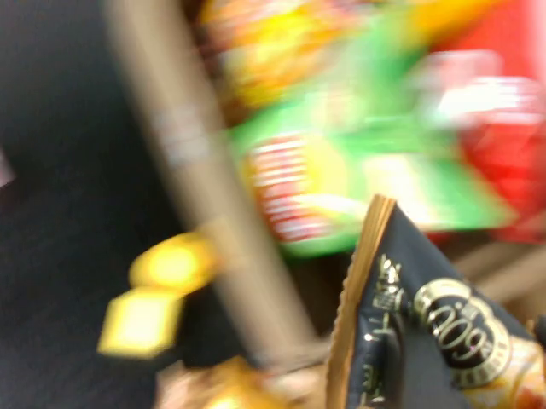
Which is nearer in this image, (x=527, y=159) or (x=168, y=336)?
(x=527, y=159)

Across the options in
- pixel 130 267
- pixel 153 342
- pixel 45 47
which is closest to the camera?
pixel 153 342

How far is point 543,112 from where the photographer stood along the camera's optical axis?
0.303 m

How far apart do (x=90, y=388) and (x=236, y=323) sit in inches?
4.75

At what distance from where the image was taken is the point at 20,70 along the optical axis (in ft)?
1.536

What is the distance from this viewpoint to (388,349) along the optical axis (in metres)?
0.105

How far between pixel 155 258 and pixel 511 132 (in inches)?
10.80

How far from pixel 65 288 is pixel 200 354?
0.121 m

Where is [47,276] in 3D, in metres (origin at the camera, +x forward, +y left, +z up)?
(0.420, 0.180, -0.049)

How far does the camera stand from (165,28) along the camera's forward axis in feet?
1.159

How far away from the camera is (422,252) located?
114 mm

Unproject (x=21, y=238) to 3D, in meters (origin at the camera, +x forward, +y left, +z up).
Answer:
(0.428, 0.205, -0.018)

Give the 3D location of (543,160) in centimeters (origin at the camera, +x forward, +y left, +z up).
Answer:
(30.4, -15.8, 3.2)

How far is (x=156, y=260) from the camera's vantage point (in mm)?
421

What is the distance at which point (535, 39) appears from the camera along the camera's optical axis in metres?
0.309

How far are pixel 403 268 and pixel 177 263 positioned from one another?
319mm

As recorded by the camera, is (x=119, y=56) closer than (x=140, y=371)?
No

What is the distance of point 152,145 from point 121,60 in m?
0.090

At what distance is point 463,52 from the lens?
0.323m

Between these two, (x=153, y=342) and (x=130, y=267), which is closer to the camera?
(x=153, y=342)

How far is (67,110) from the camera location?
462 millimetres

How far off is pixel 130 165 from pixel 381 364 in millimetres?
382

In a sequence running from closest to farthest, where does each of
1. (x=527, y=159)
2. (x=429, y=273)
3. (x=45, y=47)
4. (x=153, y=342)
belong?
(x=429, y=273) → (x=527, y=159) → (x=153, y=342) → (x=45, y=47)
